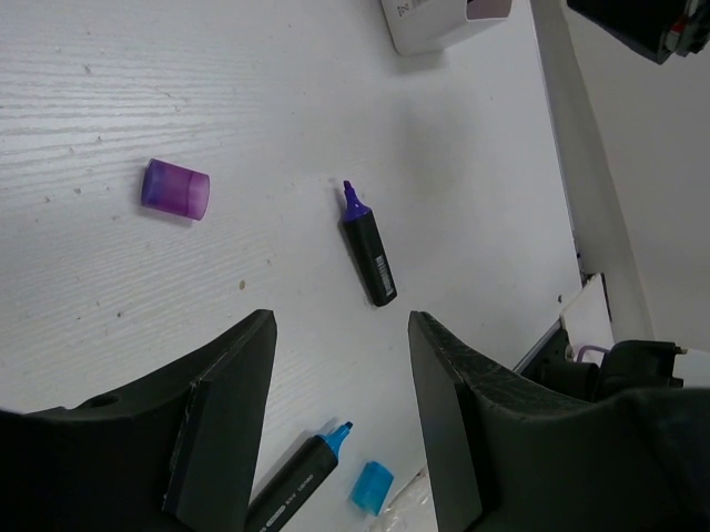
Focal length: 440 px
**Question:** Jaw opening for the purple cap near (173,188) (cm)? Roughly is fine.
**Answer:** 3 cm

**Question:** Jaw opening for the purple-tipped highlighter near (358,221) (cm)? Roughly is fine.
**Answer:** 2 cm

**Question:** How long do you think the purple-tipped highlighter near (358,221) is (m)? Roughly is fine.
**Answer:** 0.10 m

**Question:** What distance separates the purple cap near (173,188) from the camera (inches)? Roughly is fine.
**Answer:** 9 in

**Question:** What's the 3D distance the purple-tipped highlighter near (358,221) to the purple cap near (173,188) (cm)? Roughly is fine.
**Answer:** 13 cm

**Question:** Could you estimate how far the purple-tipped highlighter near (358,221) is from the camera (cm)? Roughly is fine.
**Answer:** 32 cm

